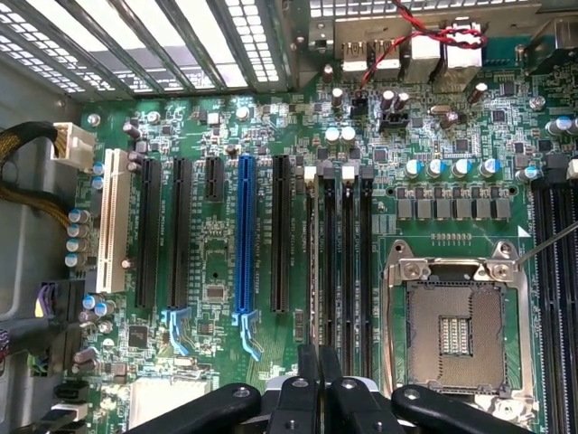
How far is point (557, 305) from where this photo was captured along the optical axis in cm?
18.5

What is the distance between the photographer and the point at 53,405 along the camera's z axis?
0.689ft

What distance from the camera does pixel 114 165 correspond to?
0.699ft

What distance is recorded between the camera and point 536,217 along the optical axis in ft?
0.632

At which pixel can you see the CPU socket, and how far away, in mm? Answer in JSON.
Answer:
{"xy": [457, 334], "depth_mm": 192}

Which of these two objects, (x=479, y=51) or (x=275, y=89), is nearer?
(x=479, y=51)

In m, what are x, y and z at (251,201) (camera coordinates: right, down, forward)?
(-0.021, -0.012, 0.208)

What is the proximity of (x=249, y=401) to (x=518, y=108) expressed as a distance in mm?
211

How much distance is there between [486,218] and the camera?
0.196 metres

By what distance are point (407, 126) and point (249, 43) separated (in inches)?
3.97

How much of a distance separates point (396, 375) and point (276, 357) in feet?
0.220

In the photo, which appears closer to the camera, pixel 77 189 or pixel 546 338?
pixel 546 338

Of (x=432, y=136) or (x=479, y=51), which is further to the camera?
(x=432, y=136)

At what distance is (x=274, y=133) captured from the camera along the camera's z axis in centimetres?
21.8

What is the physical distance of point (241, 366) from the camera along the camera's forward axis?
20.5 centimetres

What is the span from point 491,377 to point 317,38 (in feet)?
0.672

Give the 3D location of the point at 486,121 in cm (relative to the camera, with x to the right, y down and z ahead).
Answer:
(11.4, -5.7, 20.3)

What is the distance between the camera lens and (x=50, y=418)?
7.83 inches
